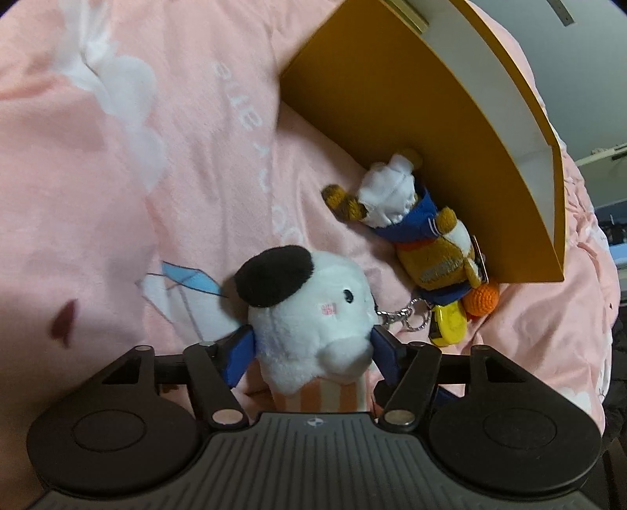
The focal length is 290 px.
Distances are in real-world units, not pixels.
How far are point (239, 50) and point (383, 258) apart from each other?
0.574ft

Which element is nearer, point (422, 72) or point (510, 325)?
point (422, 72)

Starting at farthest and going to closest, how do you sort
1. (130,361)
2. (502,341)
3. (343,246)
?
(502,341), (343,246), (130,361)

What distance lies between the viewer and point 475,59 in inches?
9.67

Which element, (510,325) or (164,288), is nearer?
(164,288)

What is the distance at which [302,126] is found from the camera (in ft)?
0.635

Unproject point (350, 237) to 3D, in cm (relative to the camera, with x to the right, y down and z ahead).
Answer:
(2.3, -1.8, 19.9)

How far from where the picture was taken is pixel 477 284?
0.646 feet

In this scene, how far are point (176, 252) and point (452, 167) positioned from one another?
0.177 metres

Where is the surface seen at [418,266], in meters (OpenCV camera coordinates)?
(0.075, 0.002, 0.207)

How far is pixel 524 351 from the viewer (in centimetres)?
24.4

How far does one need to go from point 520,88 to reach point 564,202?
0.146m

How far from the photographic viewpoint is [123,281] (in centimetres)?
9.9

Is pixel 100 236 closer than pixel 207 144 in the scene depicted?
Yes

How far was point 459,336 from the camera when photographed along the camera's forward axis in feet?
0.855

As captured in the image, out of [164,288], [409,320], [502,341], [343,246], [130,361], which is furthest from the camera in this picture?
[502,341]

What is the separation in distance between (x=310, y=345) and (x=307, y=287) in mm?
25

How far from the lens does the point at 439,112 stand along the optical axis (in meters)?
0.147

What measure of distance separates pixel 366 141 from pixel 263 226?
0.332ft

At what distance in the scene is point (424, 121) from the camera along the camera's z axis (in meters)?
0.158

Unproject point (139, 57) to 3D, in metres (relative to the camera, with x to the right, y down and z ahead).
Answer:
(-0.089, -0.104, 0.100)

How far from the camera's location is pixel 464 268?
0.196 meters

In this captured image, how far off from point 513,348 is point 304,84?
313 mm
